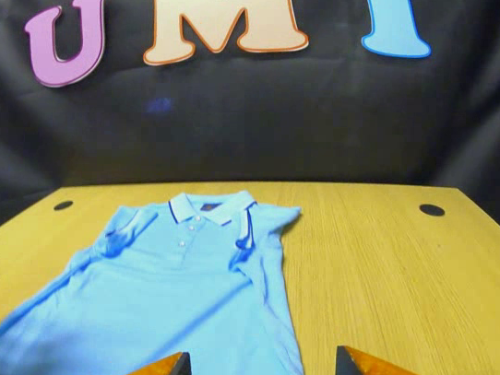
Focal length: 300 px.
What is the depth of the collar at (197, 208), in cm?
59.2
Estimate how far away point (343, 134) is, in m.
0.610
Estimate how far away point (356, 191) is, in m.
0.616
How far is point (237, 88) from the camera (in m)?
0.560
